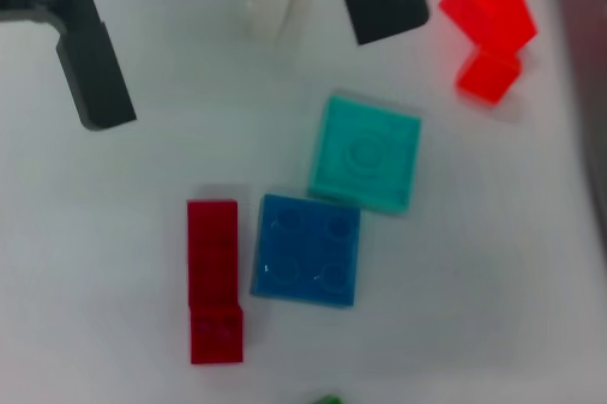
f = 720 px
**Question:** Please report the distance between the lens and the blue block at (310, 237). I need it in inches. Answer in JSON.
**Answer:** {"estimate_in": 8.9}

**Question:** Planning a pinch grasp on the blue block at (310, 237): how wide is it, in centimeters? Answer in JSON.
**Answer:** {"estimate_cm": 3.1}

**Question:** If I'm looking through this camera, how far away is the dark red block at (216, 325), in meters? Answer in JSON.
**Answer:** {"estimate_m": 0.216}

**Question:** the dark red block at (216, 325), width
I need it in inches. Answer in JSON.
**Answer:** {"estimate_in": 0.6}

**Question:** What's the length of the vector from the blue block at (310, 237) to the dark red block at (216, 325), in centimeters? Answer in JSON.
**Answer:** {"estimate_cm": 3.9}

